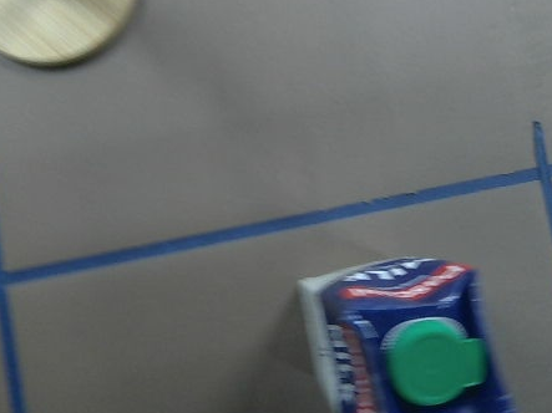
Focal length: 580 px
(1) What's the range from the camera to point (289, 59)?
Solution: 16.8 inches.
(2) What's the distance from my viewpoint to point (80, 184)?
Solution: 16.5 inches.
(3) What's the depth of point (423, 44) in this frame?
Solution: 17.0 inches.
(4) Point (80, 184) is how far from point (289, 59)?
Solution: 7.0 inches.
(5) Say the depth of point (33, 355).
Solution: 16.3 inches.
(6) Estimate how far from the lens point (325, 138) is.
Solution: 16.8 inches.
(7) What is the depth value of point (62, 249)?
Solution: 16.4 inches.
